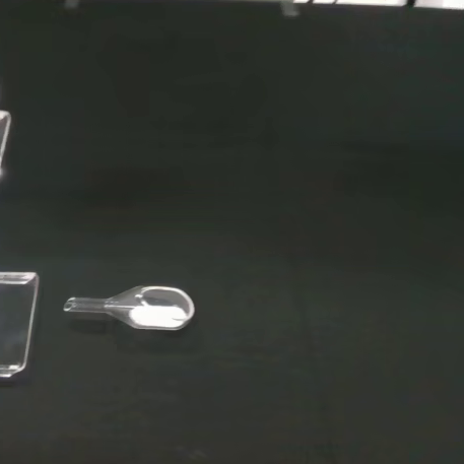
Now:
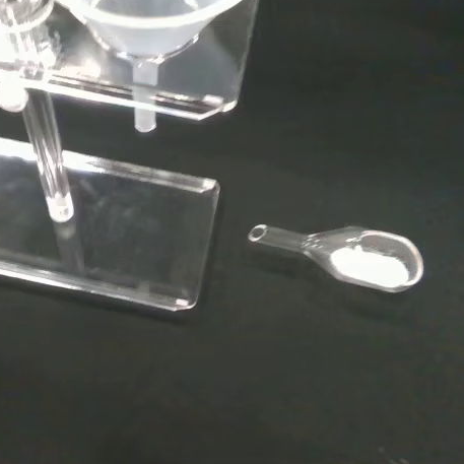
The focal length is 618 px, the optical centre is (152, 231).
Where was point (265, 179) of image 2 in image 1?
[75, 265]
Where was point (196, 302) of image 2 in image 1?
[25, 365]
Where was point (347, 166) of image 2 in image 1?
[136, 247]
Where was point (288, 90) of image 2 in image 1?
[87, 201]
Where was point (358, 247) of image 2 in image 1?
[144, 301]
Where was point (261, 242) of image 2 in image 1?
[73, 310]
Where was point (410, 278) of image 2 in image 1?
[186, 317]
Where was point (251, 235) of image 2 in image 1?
[65, 306]
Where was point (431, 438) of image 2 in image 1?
[215, 430]
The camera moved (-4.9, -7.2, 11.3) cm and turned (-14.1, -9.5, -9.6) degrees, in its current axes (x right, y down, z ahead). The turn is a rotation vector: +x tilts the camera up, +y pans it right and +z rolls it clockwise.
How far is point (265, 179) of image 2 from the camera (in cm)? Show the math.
Same point in image 1: (75, 265)
Lens distortion: small
With the camera's turn undone = (75, 265) rotated by (14.1, 9.5, 9.6) degrees = (186, 107)
Parallax in x = 186 - 265 = -79 px
Pixels from centre = 186 - 152 = 34 px
Depth = (focal length * move right - pixels from centre * move ahead) / parallax = (618 * (-4.9) - 34 * 11.3) / (-79) = (-3028.2 - 384.2) / (-79) = -3412.4 / (-79) = 43.2 cm
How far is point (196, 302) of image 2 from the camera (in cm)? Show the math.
Same point in image 1: (25, 365)
Lens distortion: small
With the camera's turn undone = (25, 365) rotated by (14.1, 9.5, 9.6) degrees = (123, 196)
Parallax in y = 196 - 302 = -106 px
Pixels from centre = 196 - 231 = -35 px
Depth = (focal length * move down - pixels from centre * move ahead) / parallax = (618 * (-7.2) - (-35) * 11.3) / (-106) = (-4449.6 - (-395.5)) / (-106) = -4054.1 / (-106) = 38.2 cm
